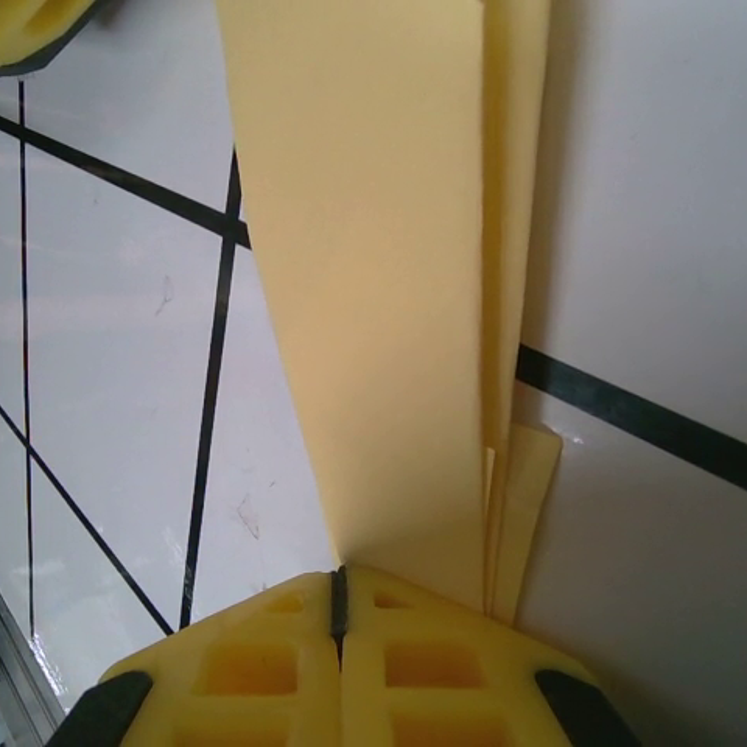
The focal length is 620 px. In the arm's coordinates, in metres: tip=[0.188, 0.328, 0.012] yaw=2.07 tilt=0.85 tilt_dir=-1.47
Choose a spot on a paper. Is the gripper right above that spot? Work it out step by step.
Paper: pixel (354, 94)
Spot straight below the gripper: (360, 597)
Offset right in the picture ≈ 0.007 m
Offset up in the picture ≈ 0.071 m
Picture right, in the arm's axes = (cos(yaw), sin(yaw)) = (cos(2.07), sin(2.07)) = (-0.479, 0.878)
Picture up, in the arm's axes = (-sin(yaw), cos(yaw)) = (-0.878, -0.479)
Move = offset right · picture right + offset up · picture up = 0.007 · (-0.479, 0.878) + 0.071 · (-0.878, -0.479) = (-0.066, -0.028) m
Goal = tip + move = (0.188, 0.328) + (-0.066, -0.028) = (0.122, 0.300) m
Distance to move = √((-0.066)² + (-0.028)²) = 0.072 m
Lined up (within 0.02 m)? 0.072 ≥ 0.02, so no
